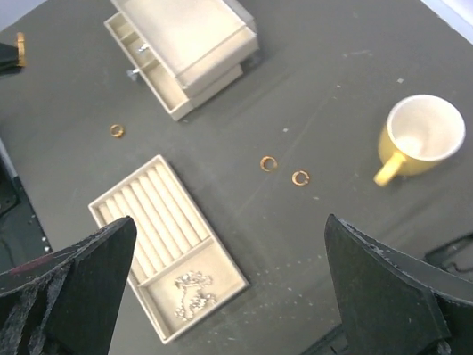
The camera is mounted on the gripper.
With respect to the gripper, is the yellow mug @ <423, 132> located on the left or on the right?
right
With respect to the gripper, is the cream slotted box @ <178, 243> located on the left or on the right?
left
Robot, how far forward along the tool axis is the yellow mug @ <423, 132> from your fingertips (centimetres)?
Estimated 24.3 cm.
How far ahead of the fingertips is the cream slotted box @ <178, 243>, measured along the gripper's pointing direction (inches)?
Approximately 6.6 in.
